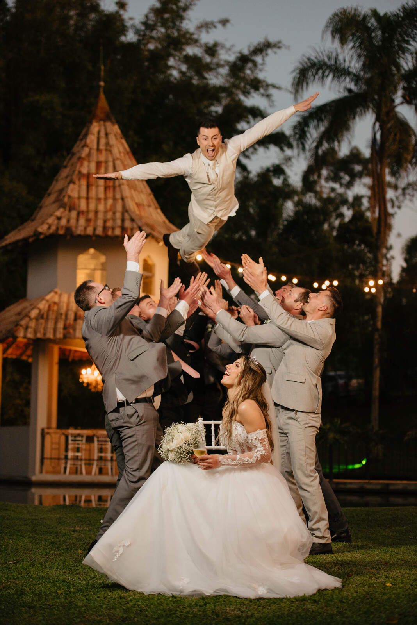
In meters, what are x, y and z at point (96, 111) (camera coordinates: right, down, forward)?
(-2.94, -5.28, 18.23)

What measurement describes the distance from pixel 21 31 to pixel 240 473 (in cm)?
2224

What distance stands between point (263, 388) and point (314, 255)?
70.9 ft

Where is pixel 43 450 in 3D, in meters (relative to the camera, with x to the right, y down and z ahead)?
(-3.95, 3.29, 16.56)

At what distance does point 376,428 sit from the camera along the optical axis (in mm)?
19828

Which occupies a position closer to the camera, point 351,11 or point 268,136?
point 351,11

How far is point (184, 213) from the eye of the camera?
23000 millimetres

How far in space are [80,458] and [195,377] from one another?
10.7 metres

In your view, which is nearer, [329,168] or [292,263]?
[292,263]

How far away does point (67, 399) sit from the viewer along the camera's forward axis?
2253cm

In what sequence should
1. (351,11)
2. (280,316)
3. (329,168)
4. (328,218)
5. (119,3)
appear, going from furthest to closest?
(329,168)
(328,218)
(119,3)
(351,11)
(280,316)

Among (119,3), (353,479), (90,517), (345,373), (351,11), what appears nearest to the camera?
(90,517)

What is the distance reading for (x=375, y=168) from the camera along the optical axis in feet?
65.6

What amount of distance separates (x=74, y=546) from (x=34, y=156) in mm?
17741

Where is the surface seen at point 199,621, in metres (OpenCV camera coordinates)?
(-0.05, 1.67, 3.75)

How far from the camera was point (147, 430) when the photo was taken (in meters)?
5.27

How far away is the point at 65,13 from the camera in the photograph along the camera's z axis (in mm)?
23406

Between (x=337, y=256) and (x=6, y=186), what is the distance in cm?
1285

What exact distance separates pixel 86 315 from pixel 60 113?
57.6ft

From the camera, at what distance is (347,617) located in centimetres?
381

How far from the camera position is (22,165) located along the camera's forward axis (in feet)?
73.5

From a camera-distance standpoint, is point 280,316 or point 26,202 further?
point 26,202

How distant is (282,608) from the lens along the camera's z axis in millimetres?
3984
